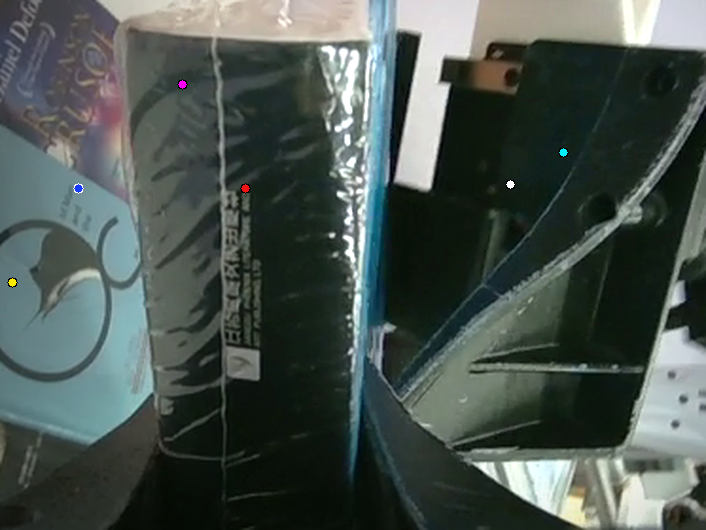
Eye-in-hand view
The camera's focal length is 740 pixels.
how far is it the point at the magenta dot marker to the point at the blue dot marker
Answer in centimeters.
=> It's about 38.3 cm.
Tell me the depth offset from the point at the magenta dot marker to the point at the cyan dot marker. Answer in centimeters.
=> That's about 13.5 cm.
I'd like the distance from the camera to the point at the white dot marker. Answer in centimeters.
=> It's roughly 22.1 cm from the lens.
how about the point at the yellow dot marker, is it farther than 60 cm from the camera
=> No
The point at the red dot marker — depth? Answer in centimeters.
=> Roughly 7.8 cm.
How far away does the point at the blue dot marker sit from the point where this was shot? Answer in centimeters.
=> About 42.6 cm.
